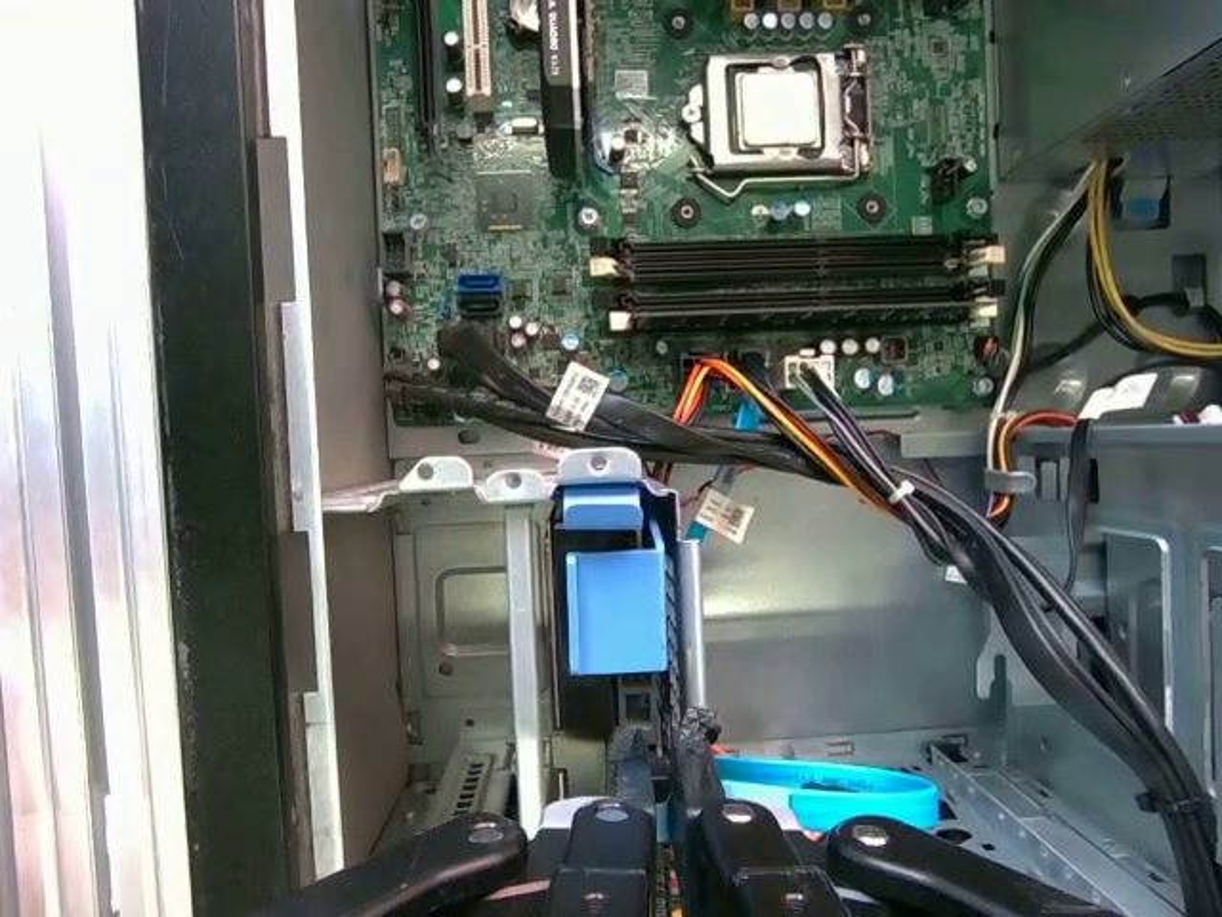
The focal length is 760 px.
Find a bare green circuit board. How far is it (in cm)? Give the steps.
Location: (472, 205)
Edge pixels: (382, 204), (990, 204)
Apparent span = 990 − 382 = 608 px
Actual span ≈ 24.3 cm
Distance = focal length × actual span / apparent span = 760 × 24.3 / 608 = 30.4 cm
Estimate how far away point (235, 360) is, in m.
0.14
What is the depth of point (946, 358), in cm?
30.8
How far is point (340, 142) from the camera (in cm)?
24.7
